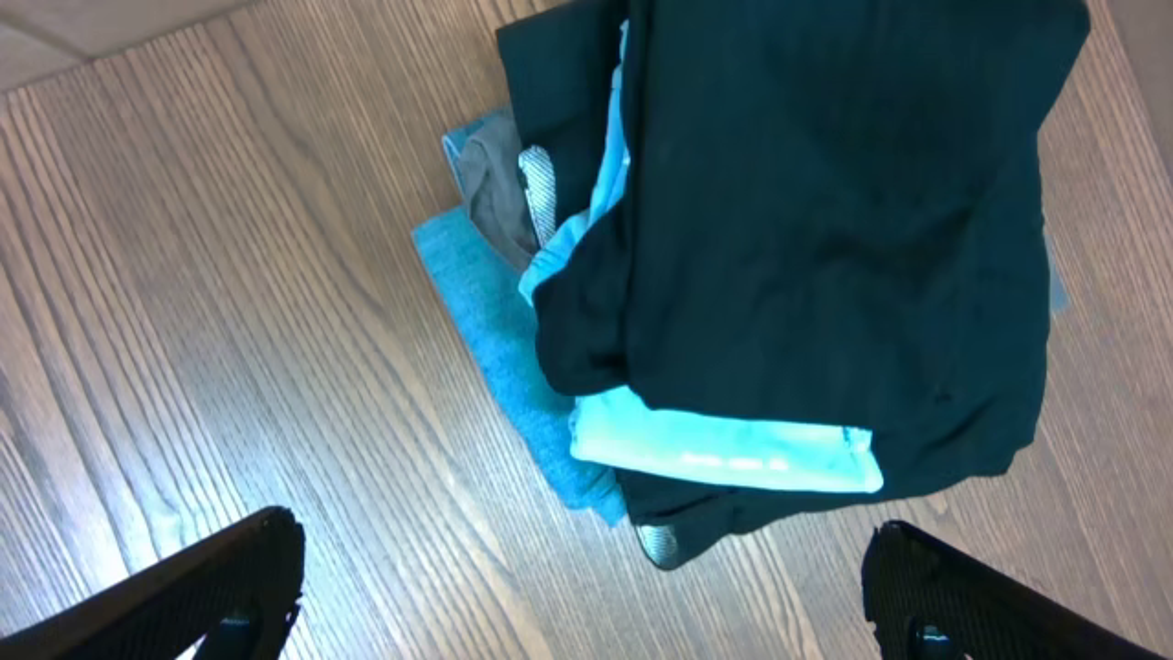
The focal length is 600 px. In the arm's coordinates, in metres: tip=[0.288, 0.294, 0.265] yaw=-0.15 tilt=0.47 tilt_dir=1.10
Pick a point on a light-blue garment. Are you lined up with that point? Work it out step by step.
Light-blue garment: pixel (735, 450)
Where the gripper would land: (517, 387)
Offset right in the picture ≈ 0.100 m
Offset up in the picture ≈ -0.024 m
Picture right, in the arm's axes = (cos(yaw), sin(yaw)) = (cos(-0.15), sin(-0.15)) = (0.989, -0.149)
Picture up, in the arm's axes = (-sin(yaw), cos(yaw)) = (0.149, 0.989)
Move = offset right × picture right + offset up × picture up = 0.100 × (0.989, -0.149) + (-0.024) × (0.149, 0.989) = (0.095, -0.039) m
Target = tip + move = (0.288, 0.294) + (0.095, -0.039) = (0.383, 0.255) m
Distance to move = √(0.095² + (-0.039)²) = 0.103 m
Lined up (within 0.02 m)? 0.103 ≥ 0.02, so no
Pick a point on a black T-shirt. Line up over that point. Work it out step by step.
Black T-shirt: pixel (844, 239)
Where the gripper would land: (517, 387)
Offset right in the picture ≈ 0.128 m
Offset up in the picture ≈ 0.071 m
Picture right, in the arm's axes = (cos(yaw), sin(yaw)) = (cos(-0.15), sin(-0.15)) = (0.989, -0.149)
Picture up, in the arm's axes = (-sin(yaw), cos(yaw)) = (0.149, 0.989)
Move = offset right × picture right + offset up × picture up = 0.128 × (0.989, -0.149) + 0.071 × (0.149, 0.989) = (0.137, 0.051) m
Target = tip + move = (0.288, 0.294) + (0.137, 0.051) = (0.425, 0.345) m
Distance to move = √(0.137² + 0.051²) = 0.146 m
Lined up already (within 0.02 m)? 0.146 ≥ 0.02, so no
